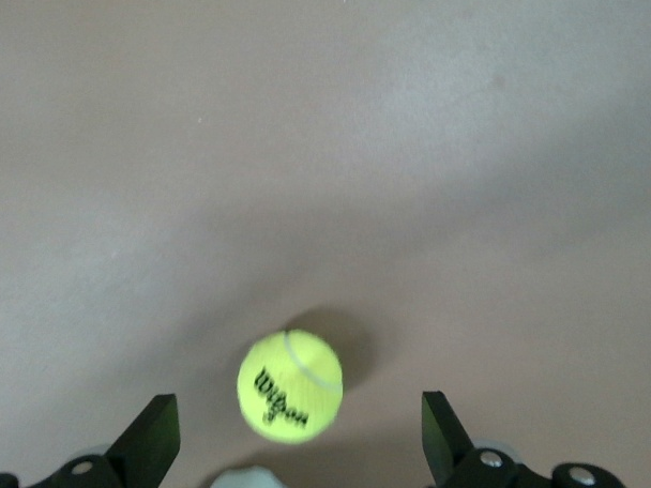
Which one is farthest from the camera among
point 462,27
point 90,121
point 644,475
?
point 644,475

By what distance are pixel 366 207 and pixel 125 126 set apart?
17.2 cm

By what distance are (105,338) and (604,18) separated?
0.40 meters

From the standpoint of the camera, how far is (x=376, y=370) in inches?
11.91

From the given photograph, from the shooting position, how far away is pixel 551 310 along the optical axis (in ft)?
0.94

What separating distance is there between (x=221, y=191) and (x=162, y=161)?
0.147 feet

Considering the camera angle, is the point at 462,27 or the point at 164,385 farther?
the point at 164,385

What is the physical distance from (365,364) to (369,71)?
203mm

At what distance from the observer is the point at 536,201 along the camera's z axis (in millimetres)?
276

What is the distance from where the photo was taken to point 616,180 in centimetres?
27.1

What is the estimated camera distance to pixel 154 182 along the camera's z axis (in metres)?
0.29

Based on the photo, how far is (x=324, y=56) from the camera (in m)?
0.27

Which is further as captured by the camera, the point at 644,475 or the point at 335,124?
the point at 644,475

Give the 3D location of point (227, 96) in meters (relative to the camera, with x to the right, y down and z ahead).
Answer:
(-0.065, -0.097, 0.274)

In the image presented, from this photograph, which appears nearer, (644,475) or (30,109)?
(30,109)

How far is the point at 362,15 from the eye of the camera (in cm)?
26.1

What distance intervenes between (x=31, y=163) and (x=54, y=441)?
0.708 ft

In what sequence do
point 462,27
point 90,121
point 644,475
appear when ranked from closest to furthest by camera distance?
1. point 462,27
2. point 90,121
3. point 644,475

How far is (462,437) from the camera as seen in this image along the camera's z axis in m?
0.12

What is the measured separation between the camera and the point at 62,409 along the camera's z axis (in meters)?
0.32

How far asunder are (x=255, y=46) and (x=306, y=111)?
0.172 feet

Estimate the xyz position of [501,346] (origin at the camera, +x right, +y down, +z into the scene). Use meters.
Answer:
(0.126, 0.073, 0.294)

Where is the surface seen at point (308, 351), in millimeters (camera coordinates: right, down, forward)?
(-11, 69, 264)
